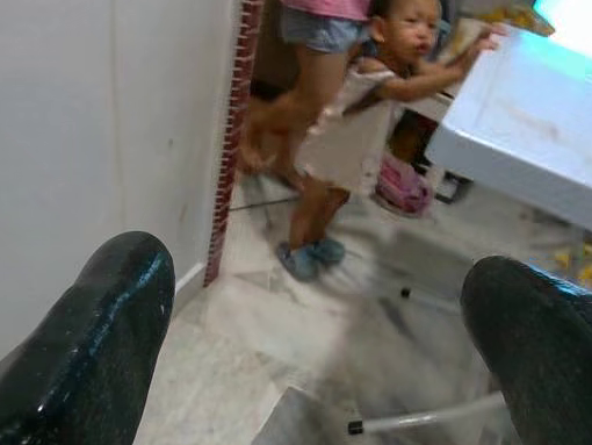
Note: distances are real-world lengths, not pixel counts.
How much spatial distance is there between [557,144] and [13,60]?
23.82 inches

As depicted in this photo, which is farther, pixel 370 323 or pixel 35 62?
pixel 370 323

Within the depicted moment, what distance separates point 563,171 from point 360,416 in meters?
0.71

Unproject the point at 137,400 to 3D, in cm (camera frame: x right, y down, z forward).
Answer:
(-2.7, 3.1, 8.0)

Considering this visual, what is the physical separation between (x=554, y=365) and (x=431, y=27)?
40.48 inches

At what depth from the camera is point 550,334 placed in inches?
2.97

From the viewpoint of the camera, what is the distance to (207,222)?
3.544 ft

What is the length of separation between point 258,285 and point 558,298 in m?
1.18

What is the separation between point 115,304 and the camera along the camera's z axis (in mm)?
72

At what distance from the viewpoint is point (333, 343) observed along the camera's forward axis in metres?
1.14

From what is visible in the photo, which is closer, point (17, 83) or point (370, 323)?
point (17, 83)

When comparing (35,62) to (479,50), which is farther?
(479,50)

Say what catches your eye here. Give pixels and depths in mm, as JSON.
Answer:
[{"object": "small person", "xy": [362, 114], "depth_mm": 1052}]

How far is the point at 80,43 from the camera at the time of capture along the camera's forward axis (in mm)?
588

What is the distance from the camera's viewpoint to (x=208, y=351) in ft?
3.43

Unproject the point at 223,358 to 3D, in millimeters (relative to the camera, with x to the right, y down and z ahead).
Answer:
(-161, 302, 1040)

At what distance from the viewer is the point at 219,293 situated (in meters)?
1.19

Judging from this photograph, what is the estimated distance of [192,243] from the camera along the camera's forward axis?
105.7cm
